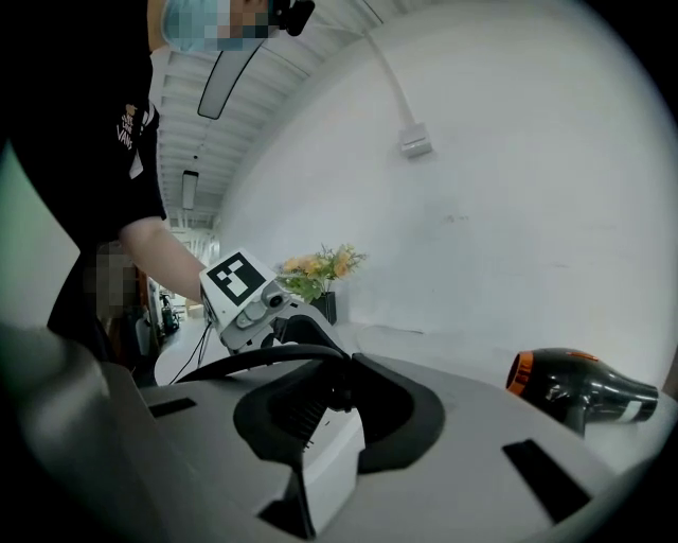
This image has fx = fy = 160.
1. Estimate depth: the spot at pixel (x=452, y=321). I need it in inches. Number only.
15.2
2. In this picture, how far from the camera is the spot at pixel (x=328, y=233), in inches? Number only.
26.6
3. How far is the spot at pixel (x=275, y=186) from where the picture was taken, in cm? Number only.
99.2
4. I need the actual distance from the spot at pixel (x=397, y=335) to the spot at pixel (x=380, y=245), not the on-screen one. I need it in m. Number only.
0.296
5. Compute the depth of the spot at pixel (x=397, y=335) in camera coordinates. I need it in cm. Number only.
45.9
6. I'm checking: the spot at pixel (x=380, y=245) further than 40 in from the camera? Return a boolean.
false
